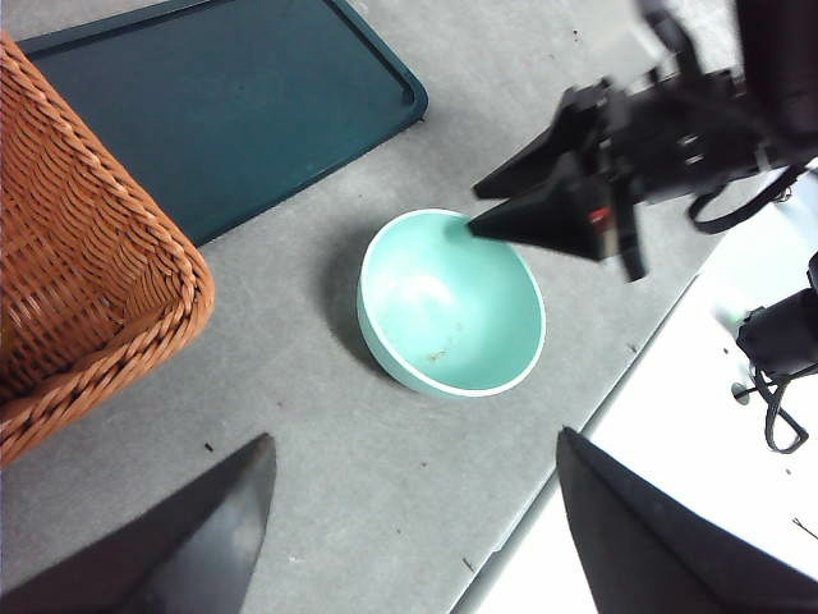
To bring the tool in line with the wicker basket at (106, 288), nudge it left.
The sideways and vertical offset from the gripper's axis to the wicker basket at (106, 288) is 0.161m left and 0.025m down.
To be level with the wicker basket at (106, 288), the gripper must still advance 0.180m.
